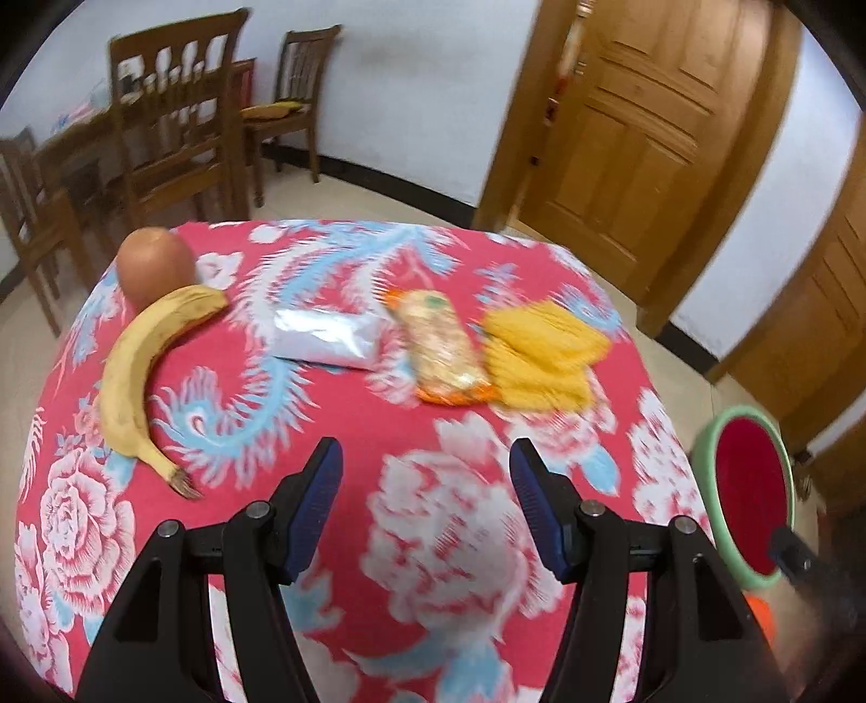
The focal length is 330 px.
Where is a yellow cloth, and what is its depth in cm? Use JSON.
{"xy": [539, 350], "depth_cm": 22.4}
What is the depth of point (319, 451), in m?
0.105
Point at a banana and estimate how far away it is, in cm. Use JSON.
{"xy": [184, 309], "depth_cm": 18.8}
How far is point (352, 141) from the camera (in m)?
1.425
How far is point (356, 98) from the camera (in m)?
1.230
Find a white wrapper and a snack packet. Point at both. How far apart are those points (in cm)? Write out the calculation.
White wrapper: pixel (304, 335), depth ≈ 19.8 cm
Snack packet: pixel (449, 372), depth ≈ 21.1 cm
Gap in the image plane ≈ 9.3 cm
Depth gap = 21.1 - 19.8 = 1.3 cm
Total distance = √(gap in the image plane² + depth gap²) = √(9.3² + 1.3²) = 9.4 cm
